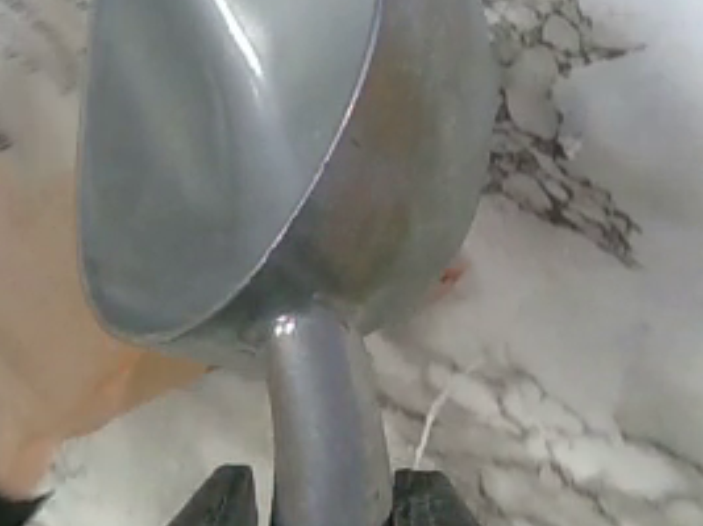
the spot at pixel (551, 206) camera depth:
29cm
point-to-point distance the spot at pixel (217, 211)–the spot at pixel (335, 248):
5cm
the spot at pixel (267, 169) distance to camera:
18cm
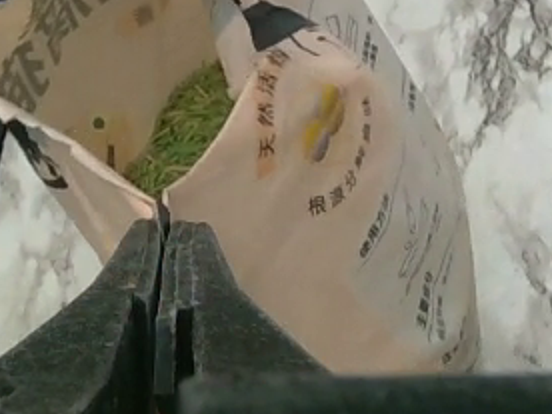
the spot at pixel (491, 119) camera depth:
39cm
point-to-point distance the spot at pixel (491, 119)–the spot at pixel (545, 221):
6cm
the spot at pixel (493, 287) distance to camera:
34cm
